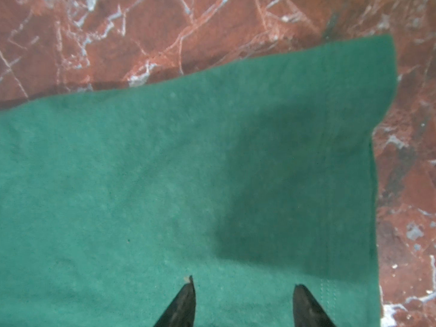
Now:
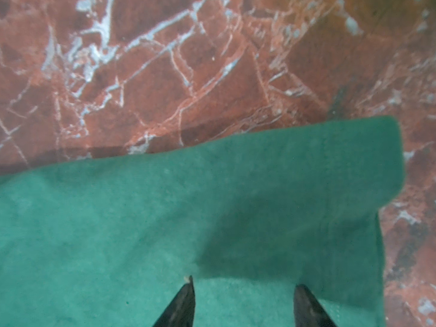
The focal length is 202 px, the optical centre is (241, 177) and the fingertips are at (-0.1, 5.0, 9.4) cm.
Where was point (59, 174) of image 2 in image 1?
[64, 101]
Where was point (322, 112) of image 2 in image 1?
[316, 38]
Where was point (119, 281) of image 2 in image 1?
[120, 218]
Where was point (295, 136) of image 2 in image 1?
[295, 56]
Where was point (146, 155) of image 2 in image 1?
[148, 84]
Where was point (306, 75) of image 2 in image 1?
[301, 1]
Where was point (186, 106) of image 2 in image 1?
[186, 34]
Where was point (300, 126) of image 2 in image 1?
[296, 50]
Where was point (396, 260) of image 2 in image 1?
[386, 185]
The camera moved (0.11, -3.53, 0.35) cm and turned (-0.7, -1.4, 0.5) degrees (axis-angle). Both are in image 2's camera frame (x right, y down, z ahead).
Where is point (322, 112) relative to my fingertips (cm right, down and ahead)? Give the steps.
In image 1: (316, 38)
Lens distortion: small
With the camera's turn undone = (316, 38) rotated by (0.7, 1.4, -0.5) degrees = (321, 32)
Parallax in y = 32 - 112 = -80 px
Pixels from centre = 32 - 177 = -145 px
Depth = (focal length × move down - pixels from centre × move ahead) / parallax = (202 × (-3.53) - (-145) × 0.35) / (-80) = (-713.06 - (-50.75)) / (-80) = -662.31 / (-80) = 8.3 cm
Right of the camera ≈ 3.3 cm
Down from the camera ≈ -2.5 cm
Offset = (right, down, depth) - fingertips = (3.3, -2.5, 8.3) - (-0.1, 5.0, 9.4) = (3.4, -7.5, -1.1) cm
Between the fingers? no
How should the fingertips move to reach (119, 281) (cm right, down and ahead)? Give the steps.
In image 1: (120, 218)
Lens distortion: small
With the camera's turn undone = (120, 218) rotated by (0.7, 1.4, -0.5) degrees = (127, 216)
Parallax in y = 216 - 281 = -65 px
Pixels from centre = 216 - 177 = 39 px
Depth = (focal length × move down - pixels from centre × move ahead) / parallax = (202 × (-3.53) - 39 × 0.35) / (-65) = (-713.06 - 13.65) / (-65) = -726.71 / (-65) = 11.2 cm
Right of the camera ≈ -6.8 cm
Down from the camera ≈ 5.4 cm
Offset = (right, down, depth) - fingertips = (-6.8, 5.4, 11.2) - (-0.1, 5.0, 9.4) = (-6.7, 0.4, 1.8) cm
Between the fingers? no
